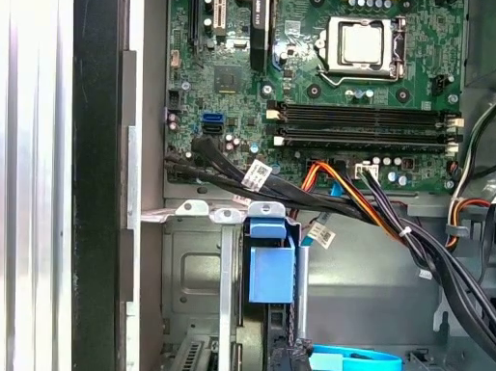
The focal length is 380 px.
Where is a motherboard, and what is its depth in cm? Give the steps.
Location: (295, 71)
Endpoints: (166, 83), (460, 86)
Size in the image = sqrt((460 - 166)^2 + (86 - 83)^2) = 294 px
Actual size: about 24.7 cm
Depth = focal length * actual size / size in the image = 380 * 24.7 / 294 = 31.9 cm
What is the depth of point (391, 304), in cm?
34.8
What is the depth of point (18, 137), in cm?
32.5
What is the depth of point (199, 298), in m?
0.334
